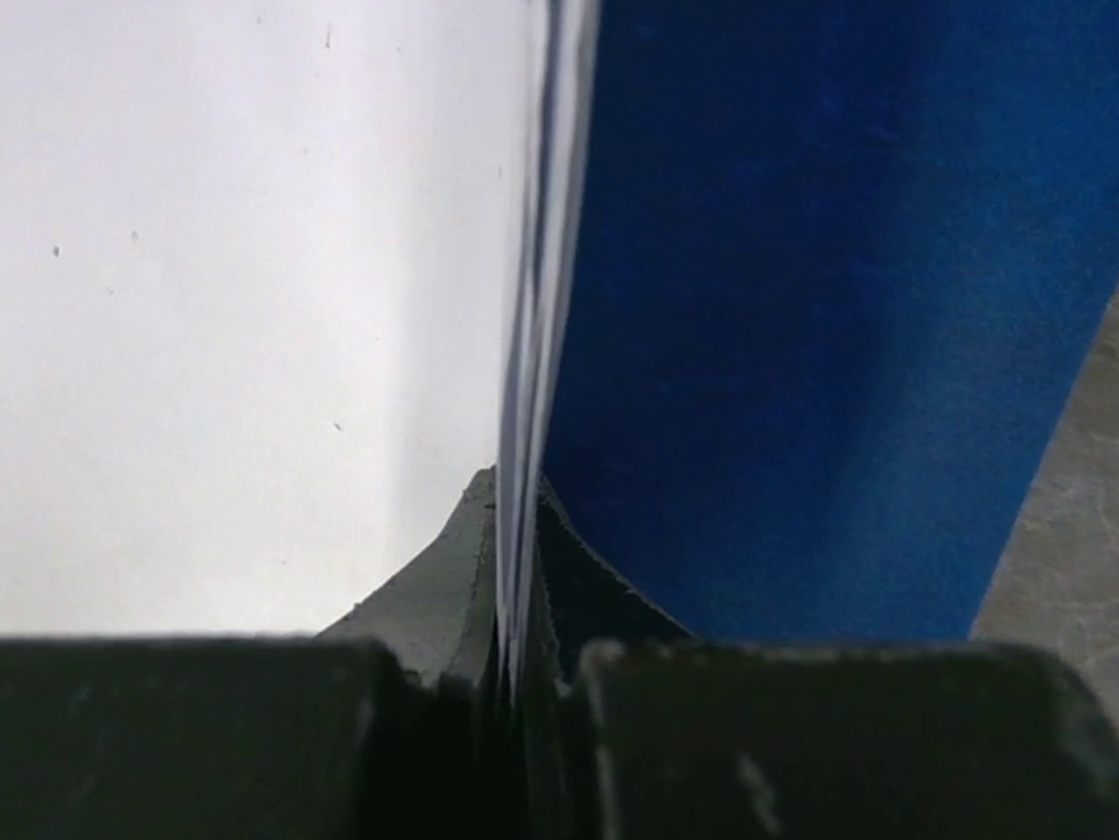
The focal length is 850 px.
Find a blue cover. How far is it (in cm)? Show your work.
Position in the image: (894, 105)
Opposite edges: (579, 250), (1095, 327)
Size in pixels = √((1095 − 579)² + (327 − 250)²) = 522 px
Real size ≈ 7.8 cm
Distance from the camera = focal length × real size / size in pixels = 850 × 7.8 / 522 = 12.7 cm
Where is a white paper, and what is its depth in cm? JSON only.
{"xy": [165, 120], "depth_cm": 14.5}
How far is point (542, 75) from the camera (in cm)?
12.9
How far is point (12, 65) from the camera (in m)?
0.15
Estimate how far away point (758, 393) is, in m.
0.14
